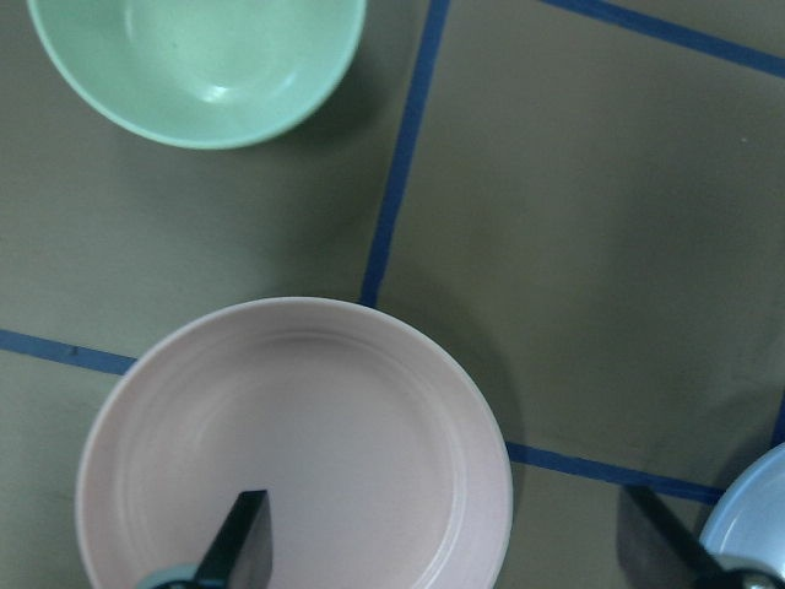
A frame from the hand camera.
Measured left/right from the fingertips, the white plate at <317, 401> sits 5.6 centimeters left.
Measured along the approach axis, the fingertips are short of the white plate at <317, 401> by 14.9 centimeters.
